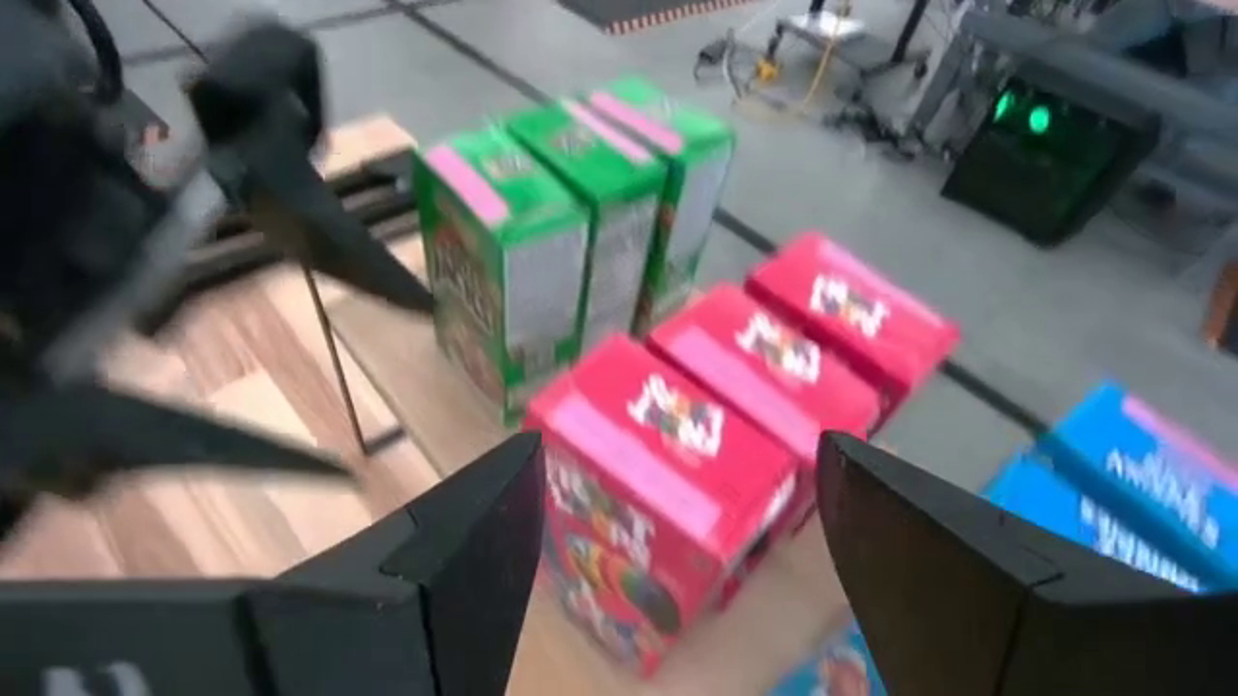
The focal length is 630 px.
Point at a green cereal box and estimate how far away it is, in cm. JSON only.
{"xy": [608, 167], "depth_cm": 26.6}
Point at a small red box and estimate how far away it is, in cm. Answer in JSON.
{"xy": [776, 377], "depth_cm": 19.9}
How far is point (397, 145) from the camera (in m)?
0.686
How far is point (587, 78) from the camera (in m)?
2.655
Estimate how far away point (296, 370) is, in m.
0.494
